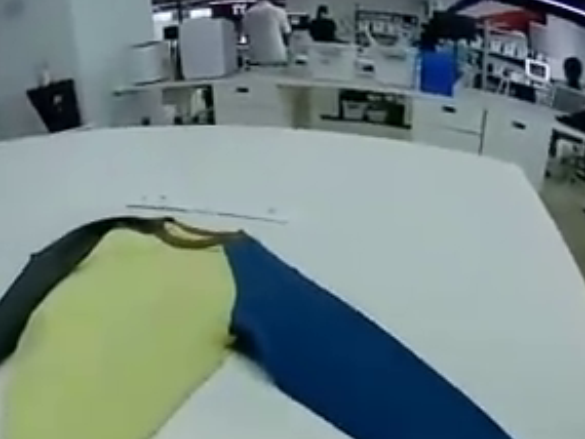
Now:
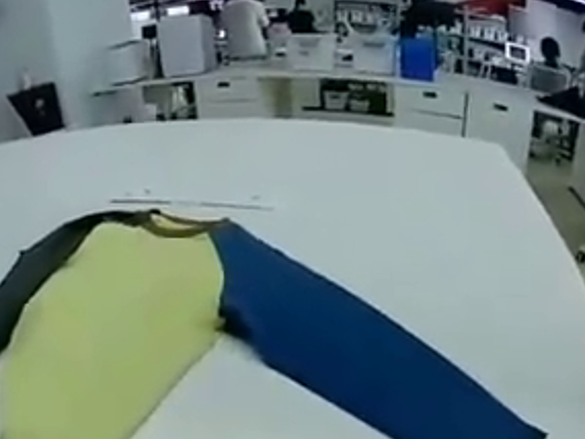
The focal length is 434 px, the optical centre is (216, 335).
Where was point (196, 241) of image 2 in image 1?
[209, 252]
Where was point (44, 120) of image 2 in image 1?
[61, 116]
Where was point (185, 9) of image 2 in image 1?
[208, 12]
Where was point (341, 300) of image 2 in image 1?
[354, 322]
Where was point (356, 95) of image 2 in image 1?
[374, 106]
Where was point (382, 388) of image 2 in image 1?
[391, 416]
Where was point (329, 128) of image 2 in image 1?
[346, 139]
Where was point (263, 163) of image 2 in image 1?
[280, 174]
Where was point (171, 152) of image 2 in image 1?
[187, 158]
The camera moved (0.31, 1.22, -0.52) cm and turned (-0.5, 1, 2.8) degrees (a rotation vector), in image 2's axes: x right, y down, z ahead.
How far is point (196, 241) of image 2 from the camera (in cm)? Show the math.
In image 1: (209, 252)
Lens distortion: small
Without the rotation = (209, 252) rotated by (0.5, -1, -2.8) degrees = (197, 249)
Disparity in y = 249 - 241 = 8 px, too small to triangulate
Depth ≈ 54.3 cm
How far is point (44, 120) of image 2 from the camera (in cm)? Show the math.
In image 1: (61, 116)
Lens distortion: too large to triangulate
Depth ≈ 252.1 cm
